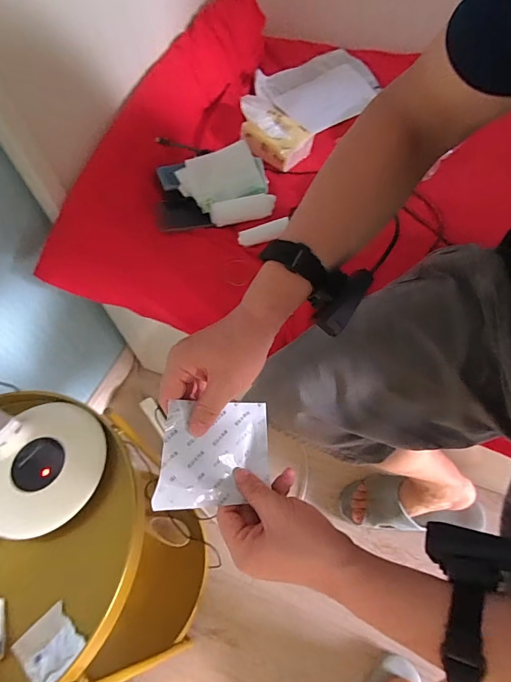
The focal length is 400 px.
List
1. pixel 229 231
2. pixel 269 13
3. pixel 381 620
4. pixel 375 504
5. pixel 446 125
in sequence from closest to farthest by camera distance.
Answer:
pixel 381 620 → pixel 446 125 → pixel 229 231 → pixel 375 504 → pixel 269 13

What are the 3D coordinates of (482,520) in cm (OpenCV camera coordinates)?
(45.0, 35.6, 79.8)

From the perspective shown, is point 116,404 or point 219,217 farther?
point 116,404

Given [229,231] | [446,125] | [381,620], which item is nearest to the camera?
[381,620]

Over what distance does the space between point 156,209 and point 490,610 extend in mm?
759

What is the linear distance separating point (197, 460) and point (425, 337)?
0.326m

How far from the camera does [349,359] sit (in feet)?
1.733

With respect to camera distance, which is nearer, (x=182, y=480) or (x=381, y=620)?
(x=381, y=620)

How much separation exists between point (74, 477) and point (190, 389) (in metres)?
0.215

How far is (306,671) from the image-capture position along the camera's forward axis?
0.755m

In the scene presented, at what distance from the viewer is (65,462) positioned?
1.649ft

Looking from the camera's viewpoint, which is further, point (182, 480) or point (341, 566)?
point (182, 480)

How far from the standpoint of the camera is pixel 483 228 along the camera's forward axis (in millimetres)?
651

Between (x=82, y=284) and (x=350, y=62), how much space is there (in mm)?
819

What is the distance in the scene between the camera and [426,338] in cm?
51.6

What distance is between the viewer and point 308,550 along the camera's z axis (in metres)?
0.333

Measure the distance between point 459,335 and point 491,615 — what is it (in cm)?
30.9

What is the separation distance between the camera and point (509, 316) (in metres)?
0.496

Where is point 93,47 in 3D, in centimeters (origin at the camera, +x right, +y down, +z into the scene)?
(-30.5, -55.3, 75.8)

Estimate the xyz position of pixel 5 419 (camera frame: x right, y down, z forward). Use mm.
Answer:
(-306, 96, 491)

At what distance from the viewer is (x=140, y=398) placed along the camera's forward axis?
3.639ft

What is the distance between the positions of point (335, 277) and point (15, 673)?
0.523m

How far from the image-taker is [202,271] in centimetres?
71.2
